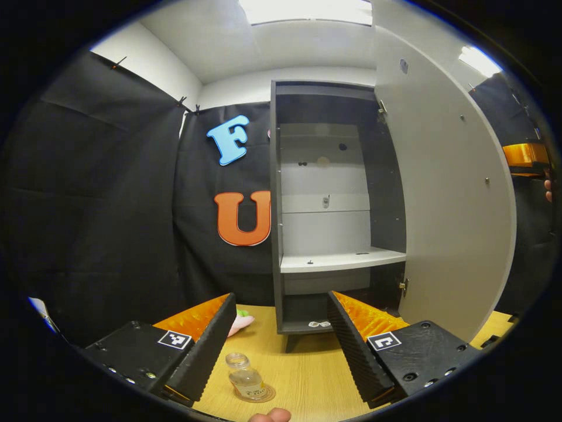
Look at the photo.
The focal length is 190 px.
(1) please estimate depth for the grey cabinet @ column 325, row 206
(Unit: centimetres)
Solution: 72.9 centimetres
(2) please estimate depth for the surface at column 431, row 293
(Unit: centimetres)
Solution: 28.1 centimetres
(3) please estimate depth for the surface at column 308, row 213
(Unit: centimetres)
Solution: 73.1 centimetres
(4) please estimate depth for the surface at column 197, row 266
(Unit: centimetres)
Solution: 94.2 centimetres
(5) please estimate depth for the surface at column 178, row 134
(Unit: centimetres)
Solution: 96.2 centimetres
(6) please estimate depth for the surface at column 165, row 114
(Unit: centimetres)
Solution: 85.0 centimetres
